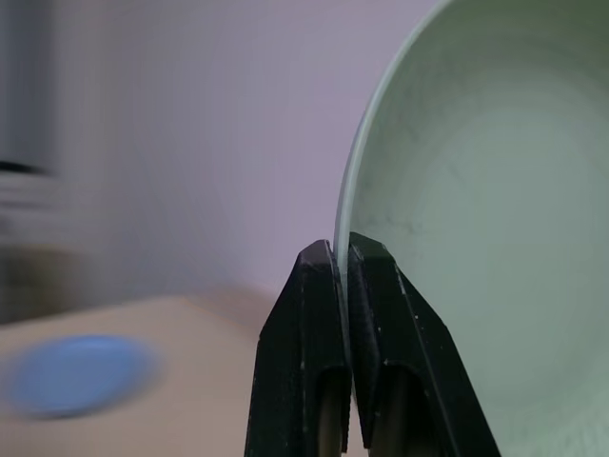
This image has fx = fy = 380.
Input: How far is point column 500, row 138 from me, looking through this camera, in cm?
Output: about 12.1 cm
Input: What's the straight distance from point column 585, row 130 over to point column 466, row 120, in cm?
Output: about 5.4 cm
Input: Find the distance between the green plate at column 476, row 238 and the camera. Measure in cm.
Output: about 11.9 cm
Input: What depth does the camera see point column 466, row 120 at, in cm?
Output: about 11.7 cm
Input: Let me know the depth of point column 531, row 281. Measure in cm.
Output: about 12.8 cm
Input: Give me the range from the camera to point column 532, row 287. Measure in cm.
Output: about 12.9 cm
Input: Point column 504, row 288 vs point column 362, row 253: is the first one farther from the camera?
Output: yes
